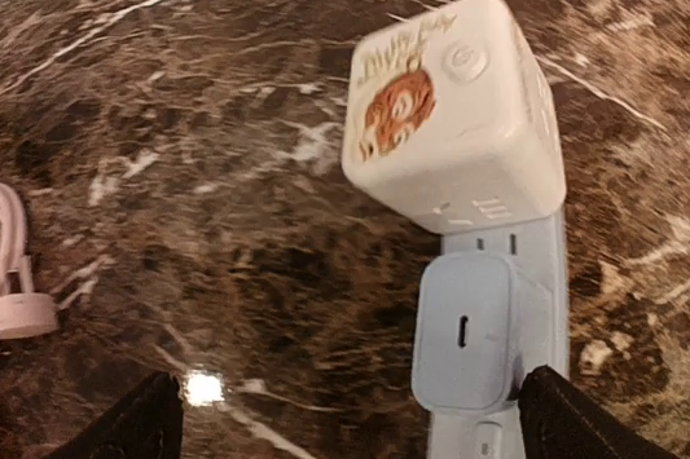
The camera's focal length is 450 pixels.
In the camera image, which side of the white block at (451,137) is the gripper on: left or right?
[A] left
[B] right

A

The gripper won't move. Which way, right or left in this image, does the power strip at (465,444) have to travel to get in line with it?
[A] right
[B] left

B

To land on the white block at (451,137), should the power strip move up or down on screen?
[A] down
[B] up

B

